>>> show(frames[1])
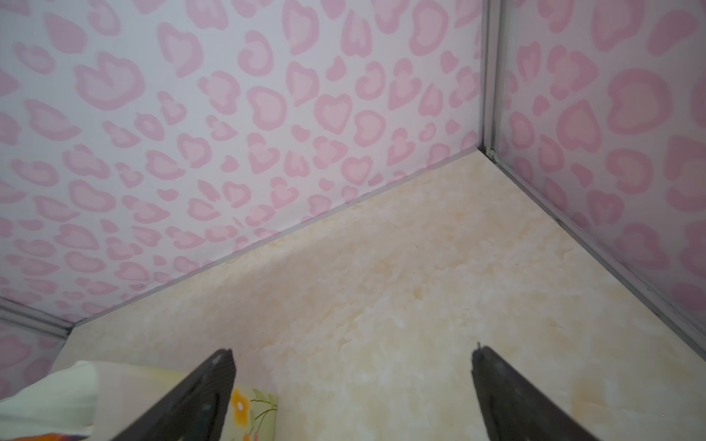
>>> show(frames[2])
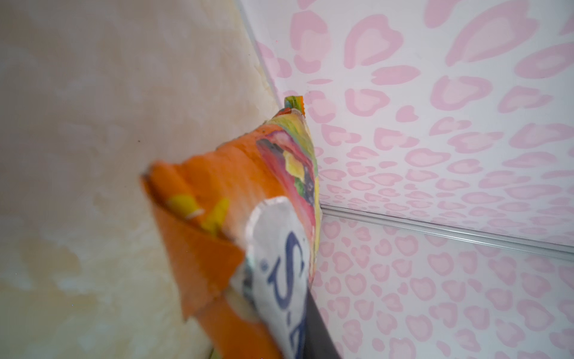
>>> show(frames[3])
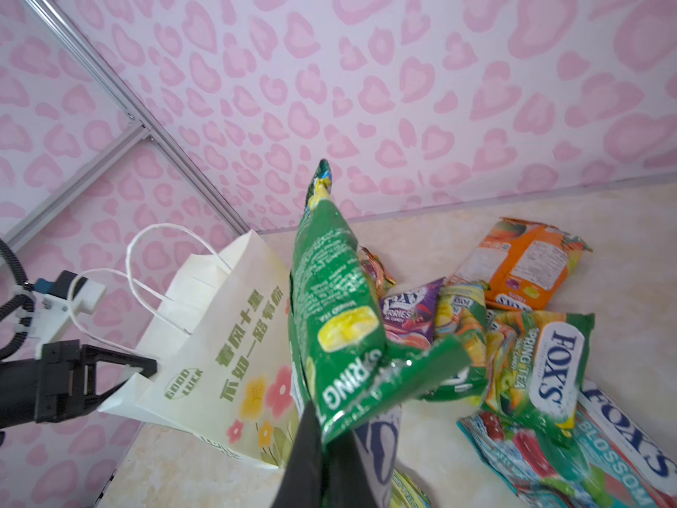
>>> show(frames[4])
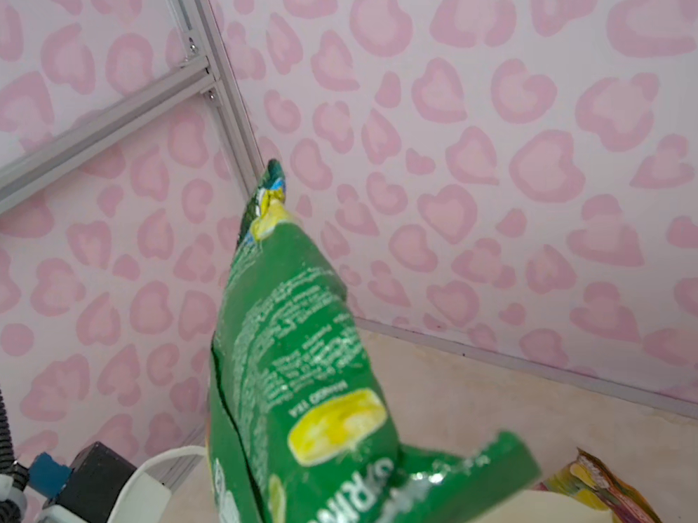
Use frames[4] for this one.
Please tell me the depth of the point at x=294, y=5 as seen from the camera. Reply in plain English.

The photo places the point at x=294, y=5 at a depth of 22.1 inches.

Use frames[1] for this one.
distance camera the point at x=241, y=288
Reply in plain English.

The z-distance from the camera to the point at x=241, y=288 is 21.2 inches.

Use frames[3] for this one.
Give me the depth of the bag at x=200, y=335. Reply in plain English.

The bag at x=200, y=335 appears at a camera distance of 11.3 inches.

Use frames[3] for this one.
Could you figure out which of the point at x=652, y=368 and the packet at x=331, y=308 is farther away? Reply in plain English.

Comparing the packet at x=331, y=308 and the point at x=652, y=368, the more distant object is the point at x=652, y=368.

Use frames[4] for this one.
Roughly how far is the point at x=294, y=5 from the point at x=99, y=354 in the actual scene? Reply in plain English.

The straight-line distance between the point at x=294, y=5 and the point at x=99, y=354 is 18.1 inches.

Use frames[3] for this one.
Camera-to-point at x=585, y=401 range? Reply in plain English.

The distance between the lens and the point at x=585, y=401 is 11.8 inches.

